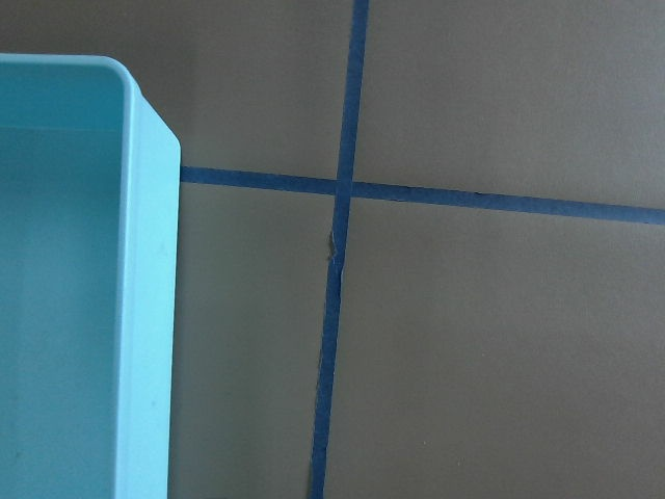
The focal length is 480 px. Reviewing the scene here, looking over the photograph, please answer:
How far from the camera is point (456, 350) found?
0.316 m

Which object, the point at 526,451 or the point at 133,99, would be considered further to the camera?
the point at 526,451

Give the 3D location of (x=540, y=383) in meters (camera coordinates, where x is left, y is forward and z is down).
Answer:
(-0.137, 0.318, 0.089)

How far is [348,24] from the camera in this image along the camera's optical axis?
12.29 inches

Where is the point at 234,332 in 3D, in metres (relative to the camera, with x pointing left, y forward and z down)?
(0.065, 0.313, 0.055)

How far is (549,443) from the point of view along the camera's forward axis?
319 millimetres

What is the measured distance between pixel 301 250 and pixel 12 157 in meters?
0.194

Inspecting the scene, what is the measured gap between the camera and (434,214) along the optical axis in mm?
315

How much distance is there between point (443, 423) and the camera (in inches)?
12.47

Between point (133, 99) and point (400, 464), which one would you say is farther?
point (400, 464)

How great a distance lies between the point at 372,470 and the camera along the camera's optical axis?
316 millimetres

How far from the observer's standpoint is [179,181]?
0.309m

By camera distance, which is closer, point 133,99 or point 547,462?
point 133,99

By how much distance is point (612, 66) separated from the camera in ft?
1.037

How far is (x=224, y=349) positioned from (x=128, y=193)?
0.461ft

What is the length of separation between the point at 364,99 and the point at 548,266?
0.164 metres

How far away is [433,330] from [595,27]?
0.226 meters

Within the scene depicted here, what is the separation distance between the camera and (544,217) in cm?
31.7

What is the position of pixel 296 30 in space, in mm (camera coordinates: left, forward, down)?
(24, 312, -141)

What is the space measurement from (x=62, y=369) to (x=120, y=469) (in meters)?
0.130

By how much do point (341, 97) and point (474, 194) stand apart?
0.354 feet
